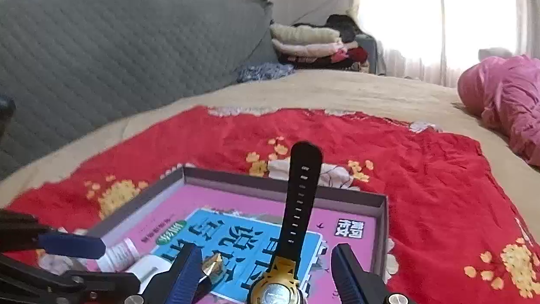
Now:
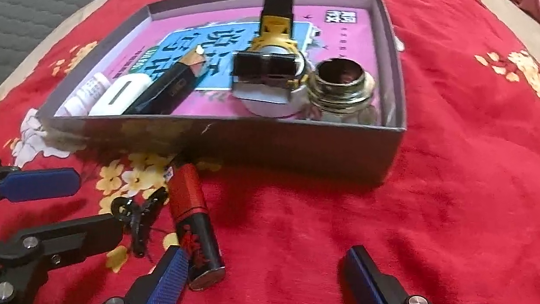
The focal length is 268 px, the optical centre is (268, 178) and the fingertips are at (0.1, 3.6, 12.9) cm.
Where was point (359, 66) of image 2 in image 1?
out of view
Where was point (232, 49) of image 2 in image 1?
[248, 256]
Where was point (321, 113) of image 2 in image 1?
out of view
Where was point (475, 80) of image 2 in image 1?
[458, 300]
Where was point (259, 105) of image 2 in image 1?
out of view
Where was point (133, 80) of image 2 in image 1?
[158, 267]
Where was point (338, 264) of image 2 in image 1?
out of view
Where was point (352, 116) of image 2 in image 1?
out of view
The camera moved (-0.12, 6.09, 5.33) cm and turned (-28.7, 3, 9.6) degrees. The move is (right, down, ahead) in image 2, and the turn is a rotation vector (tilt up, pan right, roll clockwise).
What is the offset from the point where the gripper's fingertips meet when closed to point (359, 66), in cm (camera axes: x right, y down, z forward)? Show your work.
In image 1: out of view, so can't triangulate
Estimated depth ≈ 12.4 cm
Right of the camera ≈ 4.7 cm
Down from the camera ≈ -5.8 cm
Offset = (right, down, depth) - fingertips = (4.7, -5.8, 12.4) - (0.1, 3.6, 12.9) = (4.6, -9.4, -0.5) cm
If I closed now, would that point be between the fingertips? no
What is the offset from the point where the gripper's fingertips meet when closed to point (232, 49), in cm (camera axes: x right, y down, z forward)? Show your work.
In image 1: (248, 256)
Lens distortion: too large to triangulate
Estimated depth ≈ 21.5 cm
Right of the camera ≈ -3.2 cm
Down from the camera ≈ -11.4 cm
Offset = (right, down, depth) - fingertips = (-3.2, -11.4, 21.5) - (0.1, 3.6, 12.9) = (-3.3, -15.0, 8.6) cm
If I closed now, would that point be between the fingertips? no
